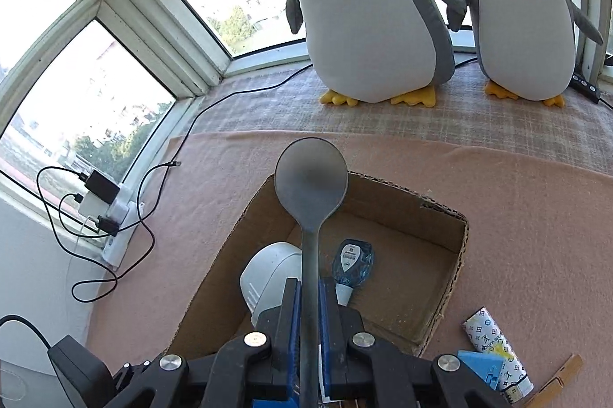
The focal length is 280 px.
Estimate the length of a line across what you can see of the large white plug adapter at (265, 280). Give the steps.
Actual span ≈ 5.9 cm
Edges: (247, 306), (291, 244)
Apparent span = sqrt((291 - 247)^2 + (306 - 244)^2) = 76 px
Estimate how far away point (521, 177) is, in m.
0.19
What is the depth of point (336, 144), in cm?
30.6
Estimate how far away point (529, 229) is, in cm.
17.5
